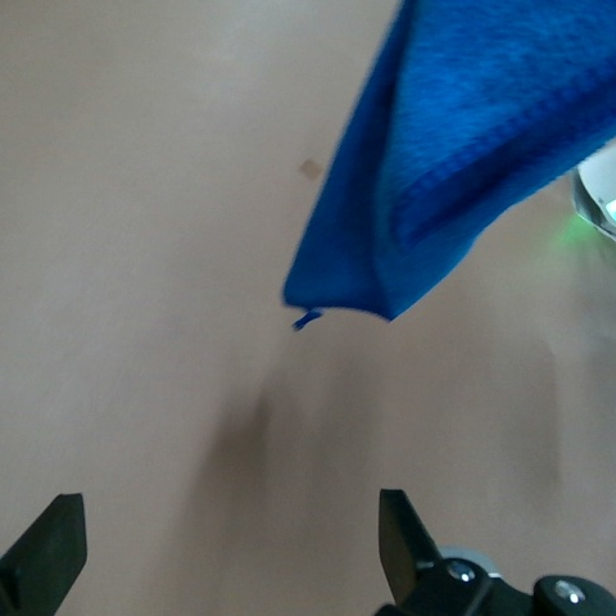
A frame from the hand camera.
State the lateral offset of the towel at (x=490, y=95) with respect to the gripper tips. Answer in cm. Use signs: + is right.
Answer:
+8.7
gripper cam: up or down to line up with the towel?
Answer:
up
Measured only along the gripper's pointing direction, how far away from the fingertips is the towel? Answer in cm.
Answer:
1.6
